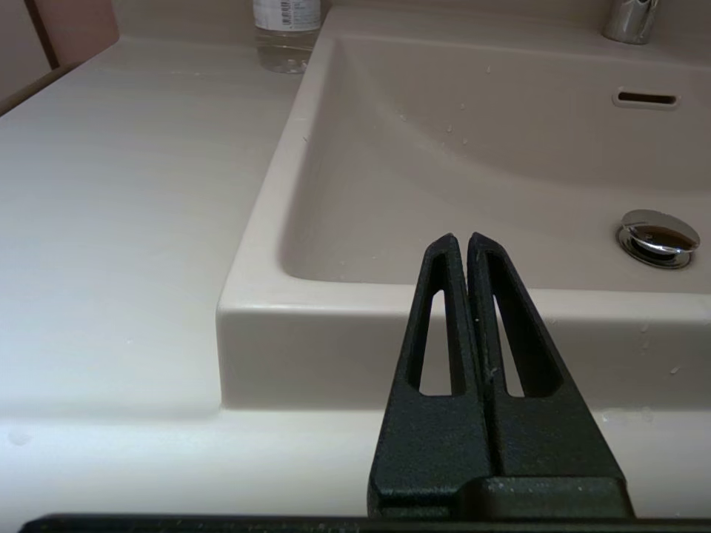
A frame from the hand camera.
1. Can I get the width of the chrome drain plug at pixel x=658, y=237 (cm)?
approximately 6.5 cm
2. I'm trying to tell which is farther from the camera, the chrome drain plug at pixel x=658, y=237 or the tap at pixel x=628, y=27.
the tap
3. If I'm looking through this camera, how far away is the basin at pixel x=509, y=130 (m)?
approximately 0.478 m
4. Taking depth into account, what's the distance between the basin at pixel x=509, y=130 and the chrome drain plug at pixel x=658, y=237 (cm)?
approximately 17.2 cm
